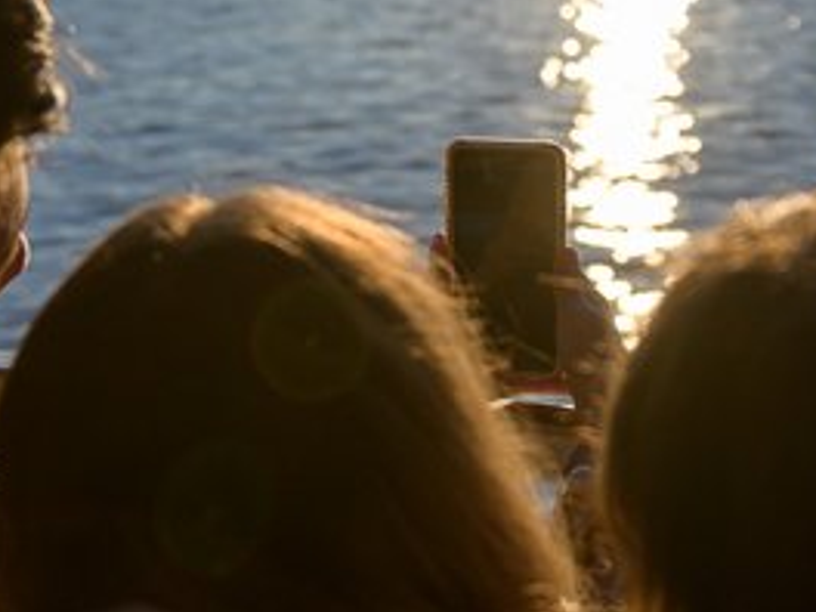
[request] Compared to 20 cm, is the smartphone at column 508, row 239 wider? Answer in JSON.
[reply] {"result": false}
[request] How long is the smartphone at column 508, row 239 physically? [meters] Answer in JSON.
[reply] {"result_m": 0.145}
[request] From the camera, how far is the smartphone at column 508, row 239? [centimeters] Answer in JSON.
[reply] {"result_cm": 205.4}
